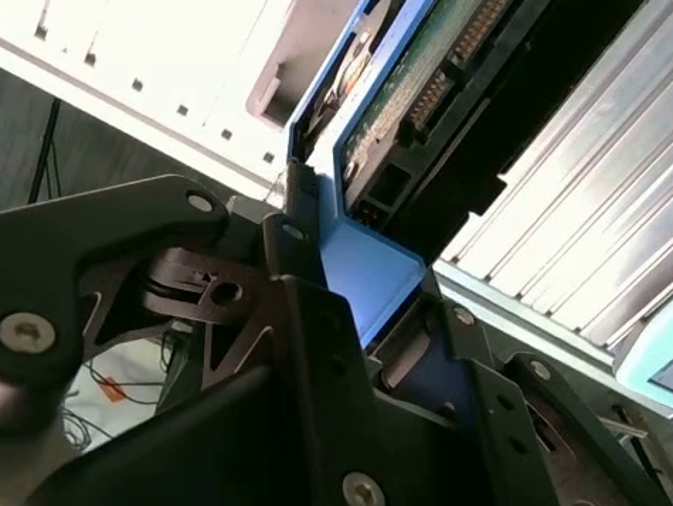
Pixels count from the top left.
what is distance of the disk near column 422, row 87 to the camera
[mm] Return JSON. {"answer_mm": 121}
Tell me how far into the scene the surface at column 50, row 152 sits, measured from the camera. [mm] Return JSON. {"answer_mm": 1234}
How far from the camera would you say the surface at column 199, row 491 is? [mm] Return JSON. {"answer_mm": 62}
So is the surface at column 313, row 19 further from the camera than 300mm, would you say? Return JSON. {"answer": true}
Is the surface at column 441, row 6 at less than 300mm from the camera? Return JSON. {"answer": true}
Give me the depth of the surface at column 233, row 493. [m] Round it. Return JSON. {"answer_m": 0.06}
